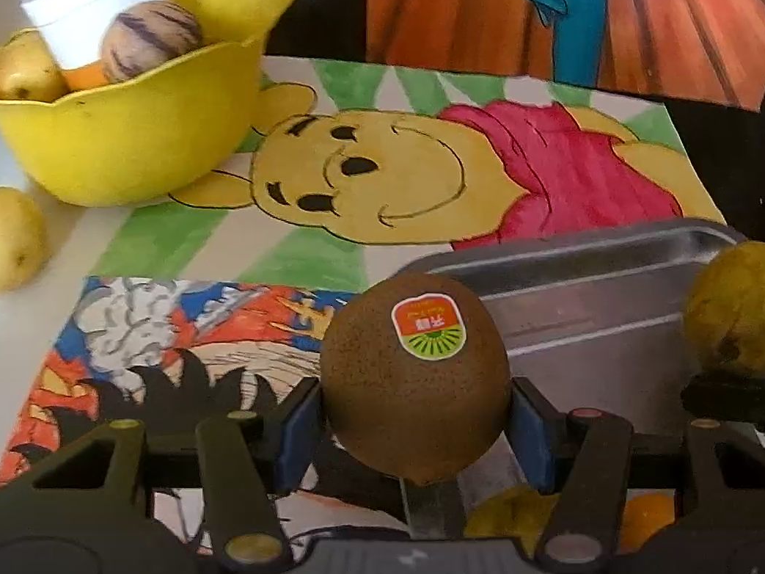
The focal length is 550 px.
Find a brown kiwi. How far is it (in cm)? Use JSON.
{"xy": [415, 376], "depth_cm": 13.2}
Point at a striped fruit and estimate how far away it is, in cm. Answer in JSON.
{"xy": [154, 31], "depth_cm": 21.2}
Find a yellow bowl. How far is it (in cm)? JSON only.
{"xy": [130, 141], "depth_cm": 24.6}
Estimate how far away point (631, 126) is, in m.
0.400
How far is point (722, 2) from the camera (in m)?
0.582
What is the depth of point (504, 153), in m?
0.363
